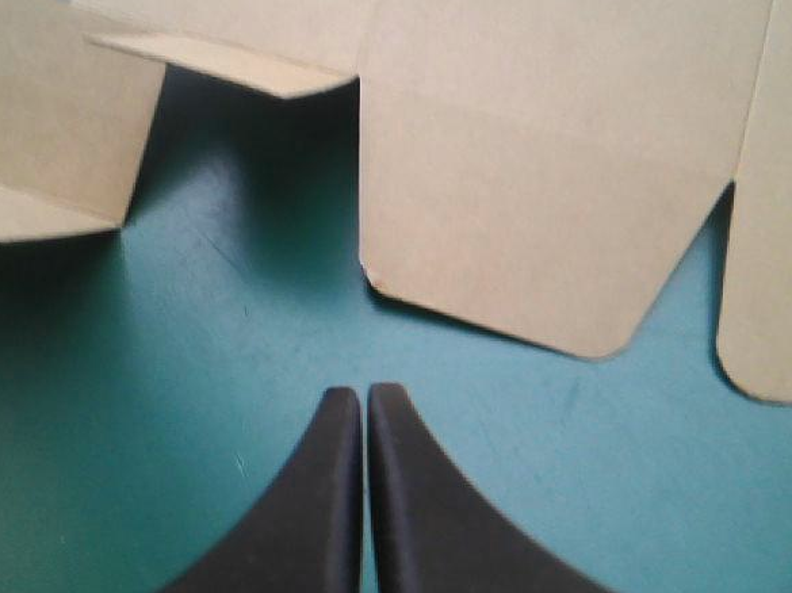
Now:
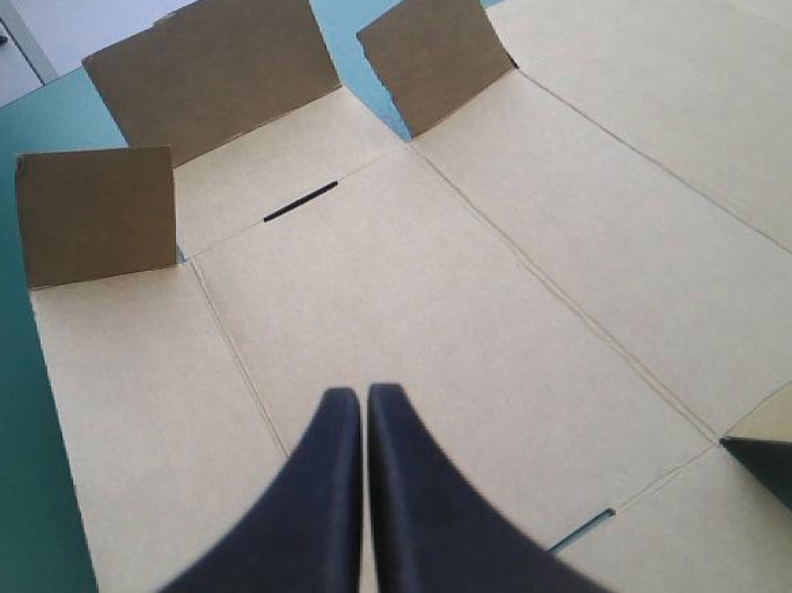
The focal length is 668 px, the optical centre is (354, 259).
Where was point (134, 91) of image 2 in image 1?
out of view
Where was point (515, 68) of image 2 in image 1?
out of view
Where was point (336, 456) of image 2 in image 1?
on the gripper
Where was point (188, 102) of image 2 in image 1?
out of view
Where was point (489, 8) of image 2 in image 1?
out of view
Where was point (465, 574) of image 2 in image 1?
on the gripper
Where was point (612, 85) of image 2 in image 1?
out of view
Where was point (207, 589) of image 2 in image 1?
on the gripper
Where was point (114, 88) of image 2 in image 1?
out of view
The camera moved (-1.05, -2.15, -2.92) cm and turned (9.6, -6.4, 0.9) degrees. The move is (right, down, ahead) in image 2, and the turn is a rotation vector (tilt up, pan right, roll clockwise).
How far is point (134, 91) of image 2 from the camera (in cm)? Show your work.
Same point in image 1: out of view, so can't triangulate
Depth by eye ≈ 50.0 cm
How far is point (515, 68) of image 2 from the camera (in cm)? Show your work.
Same point in image 1: out of view, so can't triangulate
Depth by eye ≈ 53.3 cm
